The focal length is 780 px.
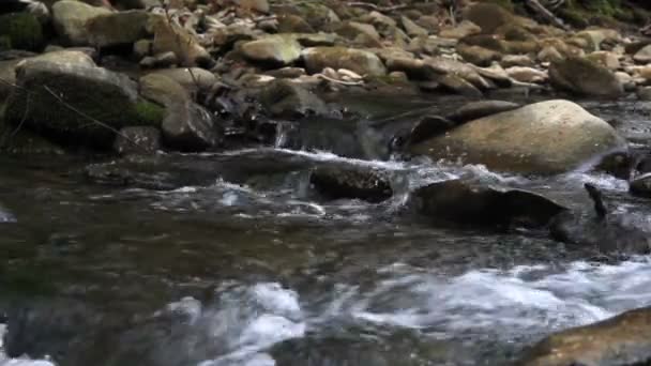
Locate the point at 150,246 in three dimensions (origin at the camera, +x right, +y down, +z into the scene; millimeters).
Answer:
(-1060, 386, 4738)

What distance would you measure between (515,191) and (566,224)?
0.44m

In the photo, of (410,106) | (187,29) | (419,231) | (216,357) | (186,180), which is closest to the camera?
(216,357)

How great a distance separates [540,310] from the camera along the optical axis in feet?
12.9

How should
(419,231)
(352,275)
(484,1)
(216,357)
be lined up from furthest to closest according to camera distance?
(484,1)
(419,231)
(352,275)
(216,357)

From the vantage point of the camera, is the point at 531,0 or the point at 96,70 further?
the point at 531,0

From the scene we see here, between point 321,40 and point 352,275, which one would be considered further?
point 321,40

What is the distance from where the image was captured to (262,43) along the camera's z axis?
1077 centimetres

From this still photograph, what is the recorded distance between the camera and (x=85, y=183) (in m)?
6.20

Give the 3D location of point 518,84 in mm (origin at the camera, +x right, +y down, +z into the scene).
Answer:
(2944, -1509, 11922)

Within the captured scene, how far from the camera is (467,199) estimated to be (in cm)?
555

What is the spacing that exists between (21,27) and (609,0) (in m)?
17.5

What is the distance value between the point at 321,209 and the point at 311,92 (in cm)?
357

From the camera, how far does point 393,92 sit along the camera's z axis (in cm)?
1043

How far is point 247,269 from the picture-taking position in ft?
14.5

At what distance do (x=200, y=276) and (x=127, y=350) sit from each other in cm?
83

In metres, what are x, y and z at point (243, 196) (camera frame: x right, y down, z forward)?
(-0.65, 0.11, 6.21)

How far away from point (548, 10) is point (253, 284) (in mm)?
17565

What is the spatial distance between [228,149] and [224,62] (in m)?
3.27

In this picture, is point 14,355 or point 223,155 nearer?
point 14,355

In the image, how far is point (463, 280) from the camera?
14.4ft

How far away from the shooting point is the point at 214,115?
27.2 feet

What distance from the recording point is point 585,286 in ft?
14.2
